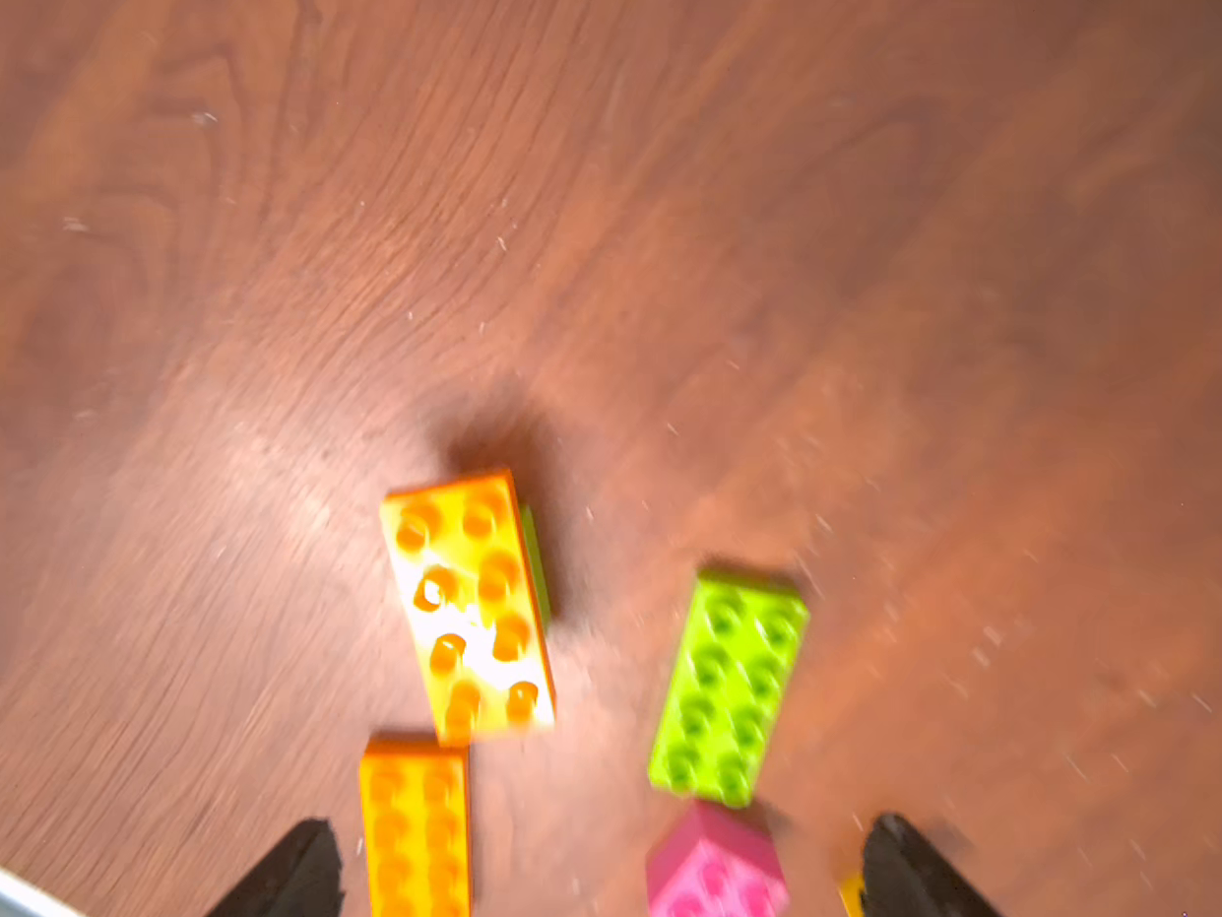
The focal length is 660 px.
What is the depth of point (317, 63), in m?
0.161
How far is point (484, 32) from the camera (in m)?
0.159
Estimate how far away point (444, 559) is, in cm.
16.1
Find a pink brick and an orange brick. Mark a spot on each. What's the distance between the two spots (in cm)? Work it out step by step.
Pink brick: pixel (718, 884), depth ≈ 20.1 cm
Orange brick: pixel (416, 818), depth ≈ 20.4 cm
Difference across the image ≈ 9.4 cm
Depth difference = 20.4 - 20.1 = 0.3 cm
Straight-line distance = √(difference across the image² + depth difference²) = √(9.4² + 0.3²) = 9.4 cm
